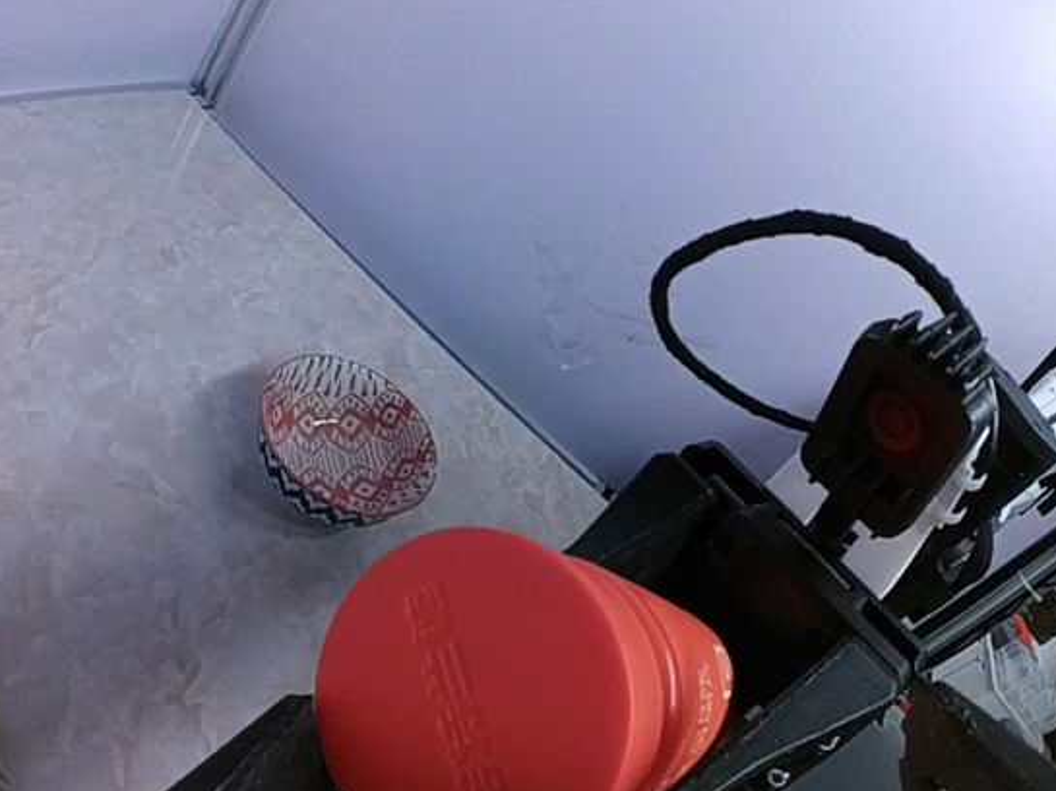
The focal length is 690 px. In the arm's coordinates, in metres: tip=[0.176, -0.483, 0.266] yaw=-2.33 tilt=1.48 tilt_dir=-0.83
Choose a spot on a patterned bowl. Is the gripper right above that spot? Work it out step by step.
Patterned bowl: at (347, 448)
Where the gripper would land: (615, 735)
Offset right in the image ≈ -0.031 m
Offset up in the image ≈ 0.288 m
Image right, in the arm's axes = (cos(yaw), sin(yaw)) = (cos(-2.33), sin(-2.33)) = (-0.688, -0.725)
Image up, in the arm's axes = (-sin(yaw), cos(yaw)) = (0.725, -0.688)
Move = offset right · image right + offset up · image up = -0.031 · (-0.688, -0.725) + 0.288 · (0.725, -0.688) = (0.230, -0.176) m
Goal = tip + move = (0.176, -0.483) + (0.230, -0.176) = (0.406, -0.659) m
Length of the move = √(0.230² + (-0.176)²) = 0.290 m
Lined up (within 0.02 m)? 0.290 ≥ 0.02, so no
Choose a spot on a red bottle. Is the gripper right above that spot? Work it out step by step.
Red bottle: at (512, 696)
Where the gripper would land: (615, 735)
Offset right in the image ≈ -0.021 m
Offset up in the image ≈ -0.005 m, ignoring height (the point only appears above the landing spot because of the viewpoint)
Image right, in the arm's axes = (cos(yaw), sin(yaw)) = (cos(-2.33), sin(-2.33)) = (-0.688, -0.725)
Image up, in the arm's axes = (-sin(yaw), cos(yaw)) = (0.725, -0.688)
Move = offset right · image right + offset up · image up = -0.021 · (-0.688, -0.725) + (-0.005) · (0.725, -0.688) = (0.011, 0.019) m
Goal = tip + move = (0.176, -0.483) + (0.011, 0.019) = (0.187, -0.464) m
Length of the move = √(0.011² + 0.019²) = 0.022 m
Lined up (within 0.02 m)? 0.022 ≥ 0.02, so no
